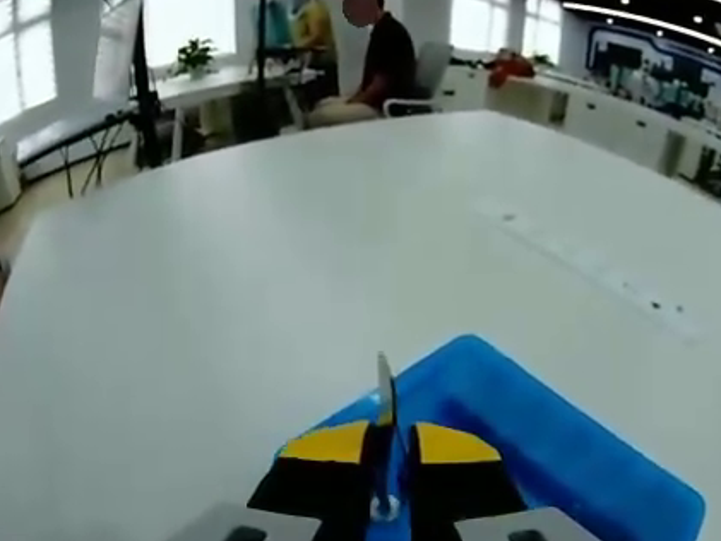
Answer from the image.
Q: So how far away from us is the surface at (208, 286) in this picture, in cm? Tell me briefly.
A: About 30.0cm from the camera.
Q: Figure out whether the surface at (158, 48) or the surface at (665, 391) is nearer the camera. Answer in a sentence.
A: That would be the surface at (665, 391).
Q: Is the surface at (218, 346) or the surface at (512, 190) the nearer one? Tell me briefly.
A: The surface at (218, 346), it seems.
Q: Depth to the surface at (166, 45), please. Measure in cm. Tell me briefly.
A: About 301.5cm.
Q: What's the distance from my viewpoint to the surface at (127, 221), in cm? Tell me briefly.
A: 40.4cm, roughly.
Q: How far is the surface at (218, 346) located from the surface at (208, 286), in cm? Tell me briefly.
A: 7.4cm
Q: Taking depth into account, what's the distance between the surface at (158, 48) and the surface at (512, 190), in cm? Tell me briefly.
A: Straight line: 420.8cm.
